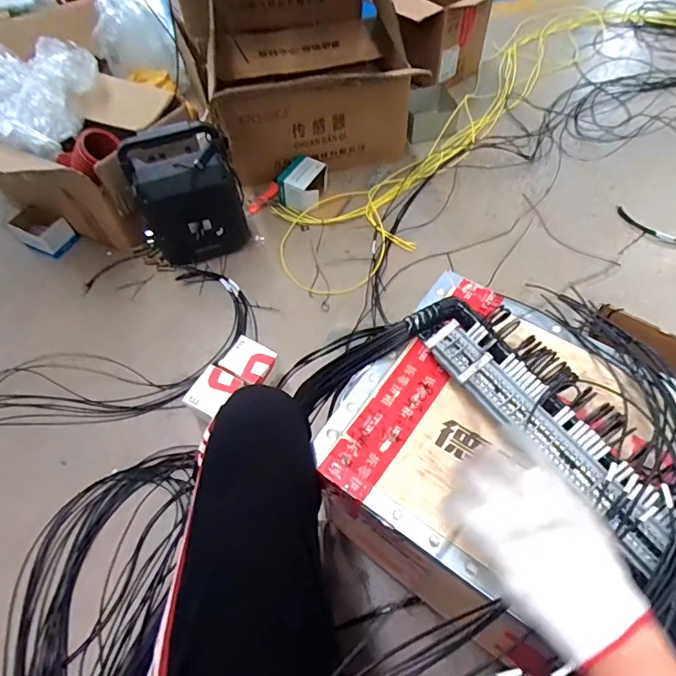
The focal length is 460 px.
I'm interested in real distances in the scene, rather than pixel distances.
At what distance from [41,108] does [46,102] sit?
0.021m

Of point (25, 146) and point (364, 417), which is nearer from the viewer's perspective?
point (364, 417)

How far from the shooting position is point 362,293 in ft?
3.762

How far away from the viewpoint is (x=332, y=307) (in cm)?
113.6

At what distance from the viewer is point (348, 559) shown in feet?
2.658

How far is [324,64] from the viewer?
146.6 cm

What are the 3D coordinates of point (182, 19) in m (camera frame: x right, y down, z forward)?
(-0.463, -0.949, 1.359)

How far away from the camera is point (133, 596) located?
780 millimetres

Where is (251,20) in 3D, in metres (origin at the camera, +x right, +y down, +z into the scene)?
(-0.244, -0.892, 1.281)

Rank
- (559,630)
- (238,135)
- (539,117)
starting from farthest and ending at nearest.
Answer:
(539,117) → (238,135) → (559,630)

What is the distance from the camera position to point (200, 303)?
1137 mm

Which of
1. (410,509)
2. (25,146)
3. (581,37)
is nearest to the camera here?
(410,509)

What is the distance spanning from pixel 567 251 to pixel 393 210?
0.485 meters

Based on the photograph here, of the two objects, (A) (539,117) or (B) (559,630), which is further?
(A) (539,117)

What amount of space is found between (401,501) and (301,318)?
695mm

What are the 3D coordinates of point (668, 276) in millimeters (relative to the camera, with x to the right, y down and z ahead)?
(845, -156, 1165)

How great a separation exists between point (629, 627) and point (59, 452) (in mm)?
978

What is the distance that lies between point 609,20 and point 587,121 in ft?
2.930

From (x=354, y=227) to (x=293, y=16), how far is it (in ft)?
2.225

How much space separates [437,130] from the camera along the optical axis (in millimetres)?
1526

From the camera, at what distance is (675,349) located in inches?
29.36

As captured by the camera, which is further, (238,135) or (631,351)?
(238,135)

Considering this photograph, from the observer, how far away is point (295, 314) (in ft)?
3.712
